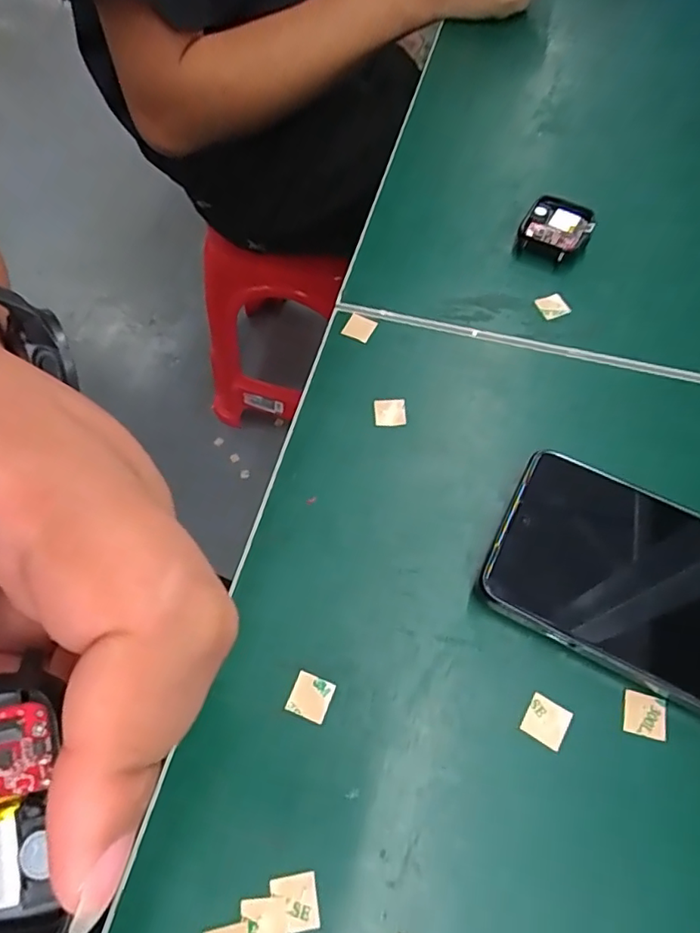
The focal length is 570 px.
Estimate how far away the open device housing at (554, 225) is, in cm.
33.8
